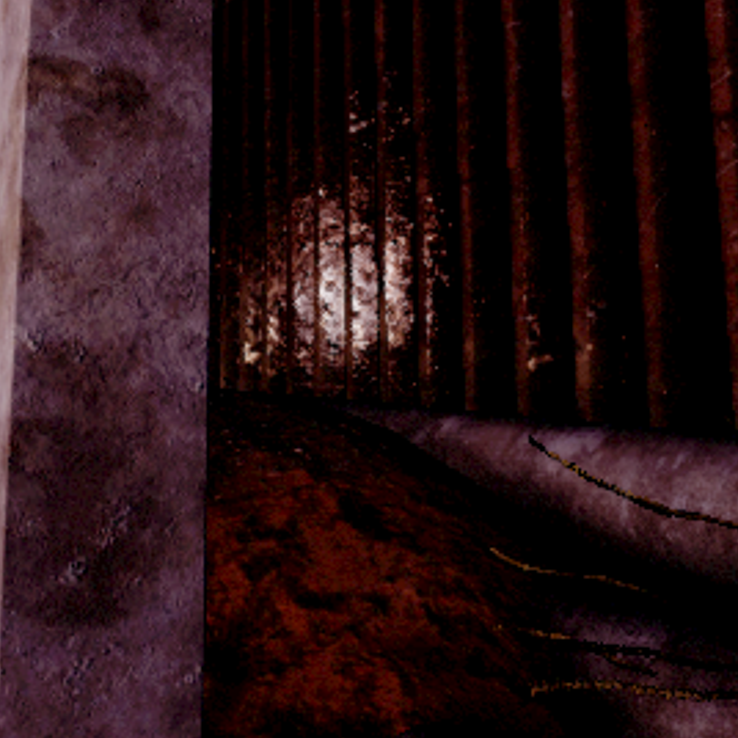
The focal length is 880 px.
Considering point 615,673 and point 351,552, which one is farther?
point 351,552

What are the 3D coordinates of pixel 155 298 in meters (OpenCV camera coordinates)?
(-0.65, -0.21, 2.60)

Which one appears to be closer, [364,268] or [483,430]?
[483,430]

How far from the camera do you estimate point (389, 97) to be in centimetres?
710

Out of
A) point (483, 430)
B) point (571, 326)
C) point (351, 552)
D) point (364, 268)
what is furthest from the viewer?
point (364, 268)

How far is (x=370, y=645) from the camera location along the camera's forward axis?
400 centimetres

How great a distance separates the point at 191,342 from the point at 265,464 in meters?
2.81

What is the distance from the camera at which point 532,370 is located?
5.92 meters

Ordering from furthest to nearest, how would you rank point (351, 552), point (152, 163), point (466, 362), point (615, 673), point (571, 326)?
point (466, 362)
point (571, 326)
point (351, 552)
point (615, 673)
point (152, 163)

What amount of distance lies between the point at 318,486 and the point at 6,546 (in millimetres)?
2792

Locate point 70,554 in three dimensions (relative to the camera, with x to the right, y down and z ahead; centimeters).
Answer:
(-84, 51, 248)

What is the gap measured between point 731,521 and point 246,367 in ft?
20.0

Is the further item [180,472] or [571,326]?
[571,326]

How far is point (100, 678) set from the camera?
2.55 meters

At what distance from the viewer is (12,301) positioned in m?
2.38

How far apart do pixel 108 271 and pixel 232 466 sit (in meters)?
3.07

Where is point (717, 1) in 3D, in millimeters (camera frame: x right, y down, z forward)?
(1829, -1959, 4676)

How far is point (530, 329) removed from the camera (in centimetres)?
591

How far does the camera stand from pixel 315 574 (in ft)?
14.5

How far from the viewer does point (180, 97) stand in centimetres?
263

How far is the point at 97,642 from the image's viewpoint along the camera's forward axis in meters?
2.54

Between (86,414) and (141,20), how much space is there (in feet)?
3.98

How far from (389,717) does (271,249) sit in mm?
5811
